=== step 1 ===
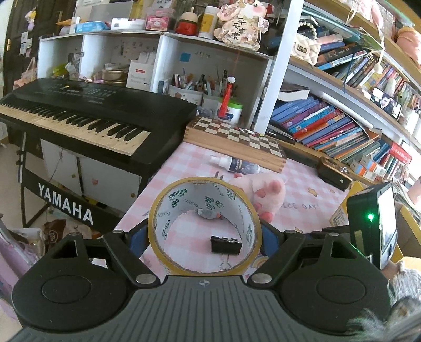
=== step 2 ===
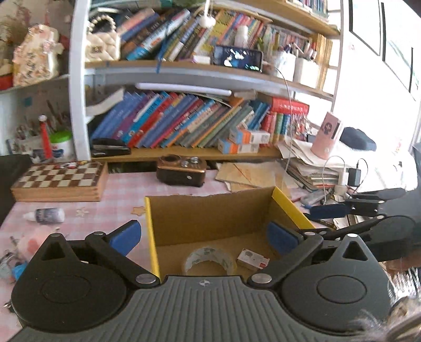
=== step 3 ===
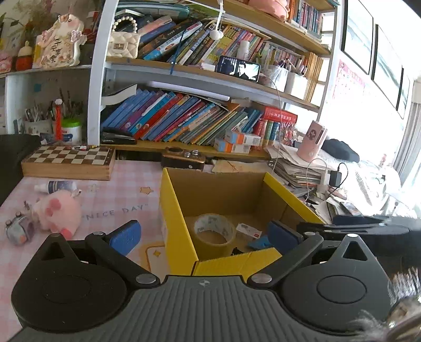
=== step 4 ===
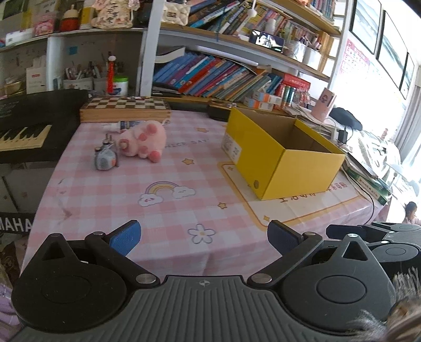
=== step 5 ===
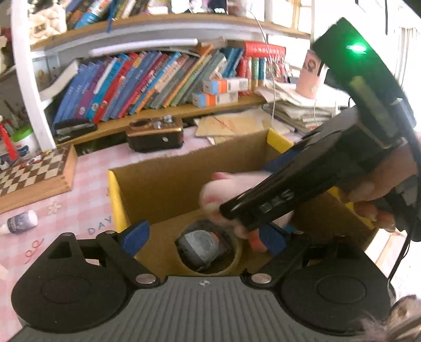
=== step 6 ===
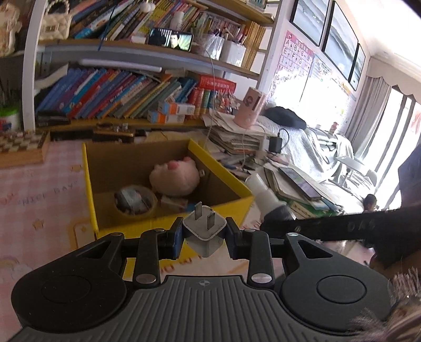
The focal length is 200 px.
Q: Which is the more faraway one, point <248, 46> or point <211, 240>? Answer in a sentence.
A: Between point <211, 240> and point <248, 46>, the one that lies farther from the camera is point <248, 46>.
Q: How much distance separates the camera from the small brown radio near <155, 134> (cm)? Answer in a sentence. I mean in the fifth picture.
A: By my estimate, the small brown radio near <155, 134> is 42.7 centimetres from the camera.
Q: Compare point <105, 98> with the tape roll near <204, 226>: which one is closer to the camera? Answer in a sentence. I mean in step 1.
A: Of point <105, 98> and the tape roll near <204, 226>, nearest the camera position is the tape roll near <204, 226>.
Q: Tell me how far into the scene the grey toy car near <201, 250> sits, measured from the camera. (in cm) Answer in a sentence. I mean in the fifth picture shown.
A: The range from the camera to the grey toy car near <201, 250> is 19.3 centimetres.
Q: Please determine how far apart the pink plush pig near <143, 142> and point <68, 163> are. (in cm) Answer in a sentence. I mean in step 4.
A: The distance separating the pink plush pig near <143, 142> and point <68, 163> is roughly 17.4 centimetres.
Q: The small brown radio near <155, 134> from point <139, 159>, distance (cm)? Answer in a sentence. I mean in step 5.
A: The vector from the small brown radio near <155, 134> to point <139, 159> has a length of 6.8 centimetres.
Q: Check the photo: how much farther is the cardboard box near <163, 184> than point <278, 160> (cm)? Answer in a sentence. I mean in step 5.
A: Relative to point <278, 160>, the cardboard box near <163, 184> is further back by 3.4 centimetres.
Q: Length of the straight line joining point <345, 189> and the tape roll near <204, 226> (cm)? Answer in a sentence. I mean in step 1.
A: Taking depth into account, point <345, 189> and the tape roll near <204, 226> are 53.3 centimetres apart.
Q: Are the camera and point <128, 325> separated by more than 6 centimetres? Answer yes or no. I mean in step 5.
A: no
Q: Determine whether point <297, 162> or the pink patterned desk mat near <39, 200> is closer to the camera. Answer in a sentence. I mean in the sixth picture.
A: For point <297, 162> versus the pink patterned desk mat near <39, 200>, closer to the camera is the pink patterned desk mat near <39, 200>.
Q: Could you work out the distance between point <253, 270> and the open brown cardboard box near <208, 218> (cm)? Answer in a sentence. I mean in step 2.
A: The real-world distance between point <253, 270> and the open brown cardboard box near <208, 218> is approximately 12.6 centimetres.
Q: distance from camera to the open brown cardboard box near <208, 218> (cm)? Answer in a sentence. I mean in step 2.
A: The open brown cardboard box near <208, 218> has a depth from the camera of 34.0 centimetres.
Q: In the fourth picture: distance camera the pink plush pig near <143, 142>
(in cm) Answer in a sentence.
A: From where the picture was taken, the pink plush pig near <143, 142> is about 38.6 centimetres away.
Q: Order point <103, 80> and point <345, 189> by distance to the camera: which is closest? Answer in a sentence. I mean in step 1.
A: Of the two, point <103, 80> and point <345, 189>, the one nearest the camera is point <345, 189>.
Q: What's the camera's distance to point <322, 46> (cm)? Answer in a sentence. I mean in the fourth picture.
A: Point <322, 46> appears at a camera distance of 74.5 centimetres.
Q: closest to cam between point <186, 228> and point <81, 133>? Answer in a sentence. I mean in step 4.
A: Comparing point <186, 228> with point <81, 133>, the nearer to the camera is point <186, 228>.
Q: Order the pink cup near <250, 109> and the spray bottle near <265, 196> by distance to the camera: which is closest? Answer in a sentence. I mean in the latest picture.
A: For the pink cup near <250, 109> versus the spray bottle near <265, 196>, closer to the camera is the spray bottle.
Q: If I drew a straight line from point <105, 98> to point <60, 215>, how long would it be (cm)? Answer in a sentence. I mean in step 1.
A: Between point <105, 98> and point <60, 215>, the distance is 76.0 centimetres.
